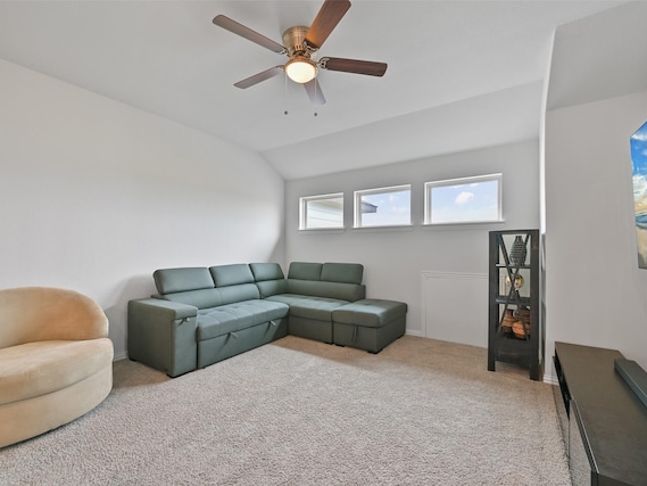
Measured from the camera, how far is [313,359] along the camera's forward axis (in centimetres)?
317

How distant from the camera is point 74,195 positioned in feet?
9.42

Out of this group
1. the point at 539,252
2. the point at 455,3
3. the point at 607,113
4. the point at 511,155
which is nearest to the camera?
the point at 455,3

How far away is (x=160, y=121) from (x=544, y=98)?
4127 millimetres

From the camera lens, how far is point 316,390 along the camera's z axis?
247 cm

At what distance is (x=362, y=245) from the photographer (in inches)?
180

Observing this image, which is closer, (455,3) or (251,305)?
(455,3)

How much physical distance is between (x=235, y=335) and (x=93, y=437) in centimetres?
148

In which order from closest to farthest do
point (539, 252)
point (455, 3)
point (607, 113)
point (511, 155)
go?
1. point (455, 3)
2. point (607, 113)
3. point (539, 252)
4. point (511, 155)

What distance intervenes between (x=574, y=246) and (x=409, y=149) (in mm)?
2229

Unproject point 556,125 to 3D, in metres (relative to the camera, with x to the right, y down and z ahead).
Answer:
(1.98, -0.99, 2.48)

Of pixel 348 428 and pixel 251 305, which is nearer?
pixel 348 428

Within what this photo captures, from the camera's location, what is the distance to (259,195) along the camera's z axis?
16.2 ft

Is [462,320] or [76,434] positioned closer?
[76,434]

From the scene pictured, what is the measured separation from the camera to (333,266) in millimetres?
4618

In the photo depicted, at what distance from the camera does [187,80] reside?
2.77m

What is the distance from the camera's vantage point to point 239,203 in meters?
4.59

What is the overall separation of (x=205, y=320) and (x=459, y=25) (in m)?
3.35

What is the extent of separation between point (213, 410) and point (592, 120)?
375 centimetres

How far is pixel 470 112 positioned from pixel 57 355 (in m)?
4.28

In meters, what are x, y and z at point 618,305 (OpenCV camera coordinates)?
(2.28, 0.49, 2.26)

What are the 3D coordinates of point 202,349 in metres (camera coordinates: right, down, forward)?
(-1.22, 1.08, 2.92)

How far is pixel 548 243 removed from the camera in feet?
8.26
